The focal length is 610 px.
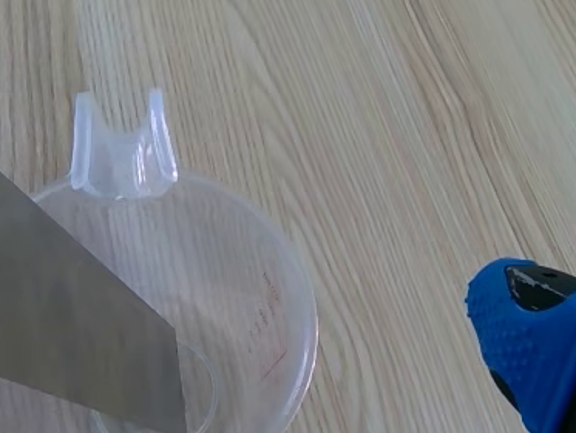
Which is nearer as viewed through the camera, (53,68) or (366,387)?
(366,387)

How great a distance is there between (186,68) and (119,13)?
4.8 centimetres

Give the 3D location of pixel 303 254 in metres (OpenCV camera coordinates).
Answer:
(0.007, 0.017, 0.266)

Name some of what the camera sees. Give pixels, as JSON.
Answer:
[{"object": "grey metal plate", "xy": [44, 297]}]

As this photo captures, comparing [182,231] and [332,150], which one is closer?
[182,231]

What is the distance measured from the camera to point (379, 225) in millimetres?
277

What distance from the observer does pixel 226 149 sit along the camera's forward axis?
0.936 feet

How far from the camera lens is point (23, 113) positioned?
280 millimetres

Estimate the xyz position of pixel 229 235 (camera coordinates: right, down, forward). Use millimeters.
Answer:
(-26, 9, 264)

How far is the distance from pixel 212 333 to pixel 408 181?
11.8 cm

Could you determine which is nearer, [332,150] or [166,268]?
[166,268]

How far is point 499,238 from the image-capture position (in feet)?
0.922

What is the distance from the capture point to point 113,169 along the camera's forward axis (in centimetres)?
27.3

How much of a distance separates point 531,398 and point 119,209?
0.206m

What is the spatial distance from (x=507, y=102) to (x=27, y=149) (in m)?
0.237

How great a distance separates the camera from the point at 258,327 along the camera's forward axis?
247mm

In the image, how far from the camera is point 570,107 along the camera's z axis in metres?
0.322

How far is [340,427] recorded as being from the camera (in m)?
0.233
